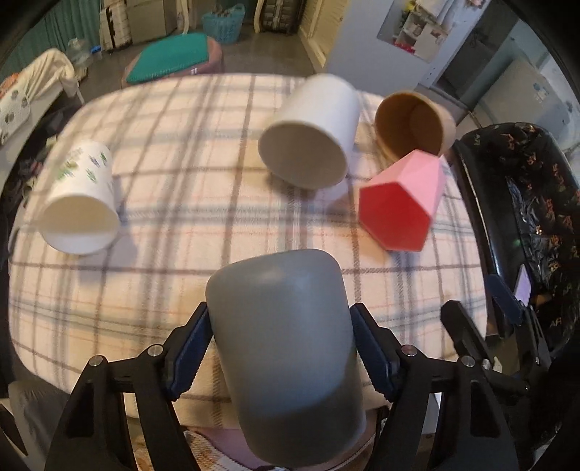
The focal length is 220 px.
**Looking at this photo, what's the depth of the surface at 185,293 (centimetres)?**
Roughly 14.7cm.

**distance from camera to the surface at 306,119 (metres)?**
It's 0.125m away.

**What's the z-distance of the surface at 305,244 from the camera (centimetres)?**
It's 17.2cm away.

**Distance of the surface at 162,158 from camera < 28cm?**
yes

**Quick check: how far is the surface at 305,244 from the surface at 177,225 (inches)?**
The distance is about 4.0in.

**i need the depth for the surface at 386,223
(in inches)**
I'd estimate 6.3in.

